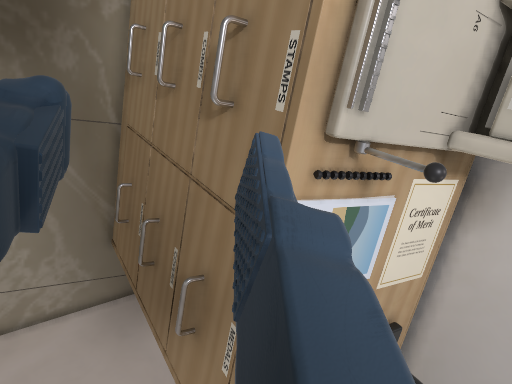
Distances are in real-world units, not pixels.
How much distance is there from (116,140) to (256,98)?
747mm

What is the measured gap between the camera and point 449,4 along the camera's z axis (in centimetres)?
42.1

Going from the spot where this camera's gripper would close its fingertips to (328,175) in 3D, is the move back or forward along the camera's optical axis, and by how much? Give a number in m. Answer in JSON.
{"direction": "forward", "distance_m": 0.290}

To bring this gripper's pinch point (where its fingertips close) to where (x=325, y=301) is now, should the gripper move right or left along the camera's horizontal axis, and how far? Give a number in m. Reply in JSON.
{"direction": "right", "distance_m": 0.018}

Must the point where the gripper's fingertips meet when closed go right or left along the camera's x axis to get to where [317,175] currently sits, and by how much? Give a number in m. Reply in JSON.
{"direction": "right", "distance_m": 0.081}

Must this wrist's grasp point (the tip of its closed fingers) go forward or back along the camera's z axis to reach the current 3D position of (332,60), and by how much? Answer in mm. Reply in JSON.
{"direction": "forward", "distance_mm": 244}

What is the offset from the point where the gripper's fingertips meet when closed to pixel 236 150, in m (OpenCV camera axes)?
(-0.023, -0.048, 0.354)

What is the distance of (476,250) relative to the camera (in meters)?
0.670

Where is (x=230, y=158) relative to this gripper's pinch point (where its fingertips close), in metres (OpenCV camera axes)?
(-0.032, -0.038, 0.368)

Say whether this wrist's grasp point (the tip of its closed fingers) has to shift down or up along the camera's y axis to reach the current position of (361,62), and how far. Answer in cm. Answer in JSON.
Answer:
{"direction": "up", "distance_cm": 12.7}

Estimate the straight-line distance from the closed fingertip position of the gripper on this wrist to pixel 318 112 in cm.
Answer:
28.3

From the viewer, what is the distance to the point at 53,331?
1100 mm

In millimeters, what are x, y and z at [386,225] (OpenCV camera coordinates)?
(212, 54, 563)

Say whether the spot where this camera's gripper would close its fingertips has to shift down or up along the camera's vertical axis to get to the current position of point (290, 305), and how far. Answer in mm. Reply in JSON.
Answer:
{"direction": "down", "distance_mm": 31}

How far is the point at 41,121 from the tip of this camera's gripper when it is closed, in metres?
0.073

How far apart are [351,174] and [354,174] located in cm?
1.4

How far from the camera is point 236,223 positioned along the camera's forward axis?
125 millimetres

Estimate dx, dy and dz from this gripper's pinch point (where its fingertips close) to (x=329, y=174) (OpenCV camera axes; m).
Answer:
(0.097, -0.011, 0.290)

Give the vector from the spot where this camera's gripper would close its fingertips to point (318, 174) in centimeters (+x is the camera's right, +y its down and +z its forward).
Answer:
(8.2, -1.0, 28.2)

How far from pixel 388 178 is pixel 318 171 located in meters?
0.143
